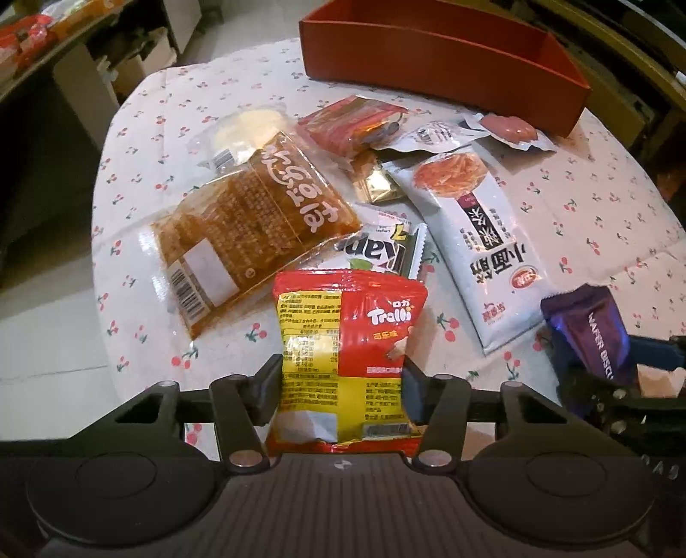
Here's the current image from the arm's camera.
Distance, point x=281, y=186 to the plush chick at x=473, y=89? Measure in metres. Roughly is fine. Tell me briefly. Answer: I can't see the plush chick here.
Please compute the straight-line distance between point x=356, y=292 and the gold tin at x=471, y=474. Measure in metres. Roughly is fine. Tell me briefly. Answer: I don't see any gold tin in this image.
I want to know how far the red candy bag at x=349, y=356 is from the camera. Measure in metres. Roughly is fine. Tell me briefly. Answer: The distance from the camera to the red candy bag at x=349, y=356 is 0.14 meters.
